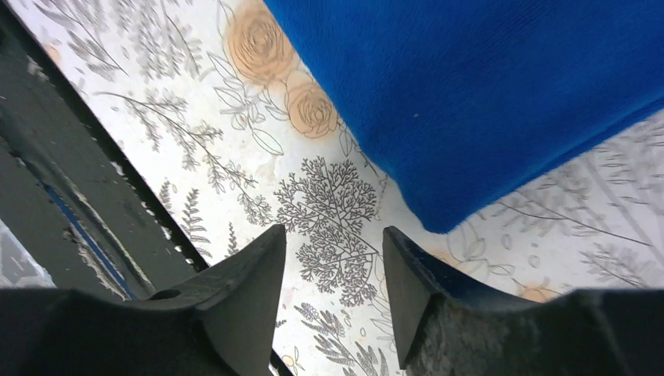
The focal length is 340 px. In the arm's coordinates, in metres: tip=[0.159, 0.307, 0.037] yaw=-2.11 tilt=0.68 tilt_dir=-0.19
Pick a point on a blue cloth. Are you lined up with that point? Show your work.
Blue cloth: at (480, 88)
Going straight down, the gripper lands at: (348, 212)
Offset right in the image ≈ 0.057 m
Offset up in the image ≈ 0.061 m
Image right, in the arm's axes = (cos(yaw), sin(yaw)) = (cos(-2.11), sin(-2.11)) = (-0.513, -0.858)
Image up, in the arm's axes = (-sin(yaw), cos(yaw)) = (0.858, -0.513)
Move = offset right · image right + offset up · image up = 0.057 · (-0.513, -0.858) + 0.061 · (0.858, -0.513) = (0.023, -0.080) m
New position = tip + move = (0.159, 0.307) + (0.023, -0.080) = (0.182, 0.227) m
Distance to move = √(0.023² + (-0.080)²) = 0.083 m
Lined up (within 0.02 m)? 0.083 ≥ 0.02, so no
